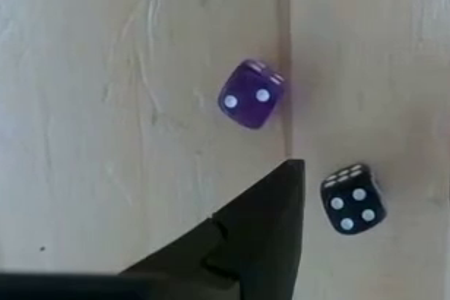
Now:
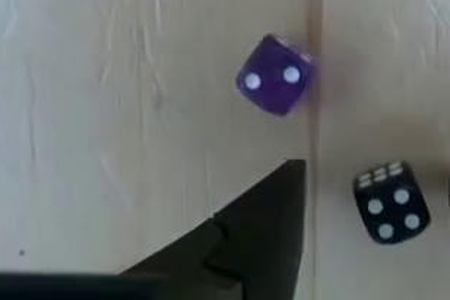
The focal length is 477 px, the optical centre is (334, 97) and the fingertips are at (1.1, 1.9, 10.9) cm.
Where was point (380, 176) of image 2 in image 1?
[343, 177]
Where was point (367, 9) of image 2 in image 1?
[329, 34]
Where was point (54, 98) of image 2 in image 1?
[65, 117]
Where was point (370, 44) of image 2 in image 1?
[333, 64]
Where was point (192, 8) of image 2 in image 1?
[179, 36]
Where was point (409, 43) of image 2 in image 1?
[367, 62]
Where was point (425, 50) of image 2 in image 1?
[381, 68]
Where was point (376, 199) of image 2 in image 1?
[338, 197]
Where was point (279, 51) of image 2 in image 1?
[252, 76]
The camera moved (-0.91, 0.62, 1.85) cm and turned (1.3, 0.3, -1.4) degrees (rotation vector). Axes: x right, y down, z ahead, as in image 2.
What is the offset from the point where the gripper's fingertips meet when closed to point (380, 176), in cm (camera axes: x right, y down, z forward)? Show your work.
In image 1: (343, 177)
Lens distortion: small
Without the rotation = (343, 177) rotated by (-1.3, -0.3, 1.4) degrees = (338, 188)
Shift in x = 338 - 380 = -42 px
Pixels from centre = 338 - 334 = 4 px
Depth = (focal length * move right - pixels from centre * move ahead) / shift = (477 * (-0.91) - 4 * 1.85) / (-42) = (-434.07 - 7.4) / (-42) = -441.47 / (-42) = 10.5 cm
Right of the camera = (x - centre x) * depth / focal length = (380 - 334) * 10.5 / 477 = 1.0 cm
Down from the camera = (y - centre y) * depth / focal length = (176 - 97) * 10.5 / 477 = 1.7 cm
From the fingertips = (right, down, depth) - fingertips = (1.0, 1.7, 10.5) - (1.1, 1.9, 10.9) = (-0.1, -0.2, -0.4) cm
Between the fingers? yes
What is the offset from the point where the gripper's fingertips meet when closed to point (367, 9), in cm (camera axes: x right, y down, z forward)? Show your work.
In image 1: (329, 34)
Lens distortion: small
Without the rotation = (329, 34) rotated by (-1.3, -0.3, 1.4) degrees = (328, 45)
Shift in x = 328 - 367 = -39 px
Pixels from centre = 328 - 334 = -6 px
Depth = (focal length * move right - pixels from centre * move ahead) / shift = (477 * (-0.91) - (-6) * 1.85) / (-39) = (-434.07 - (-11.1)) / (-39) = -422.97 / (-39) = 10.8 cm
Right of the camera = (x - centre x) * depth / focal length = (367 - 334) * 10.8 / 477 = 0.7 cm
Down from the camera = (y - centre y) * depth / focal length = (9 - 97) * 10.8 / 477 = -2.0 cm
From the fingertips = (right, down, depth) - fingertips = (0.7, -2.0, 10.8) - (1.1, 1.9, 10.9) = (-0.4, -3.9, -0.1) cm
Between the fingers? no
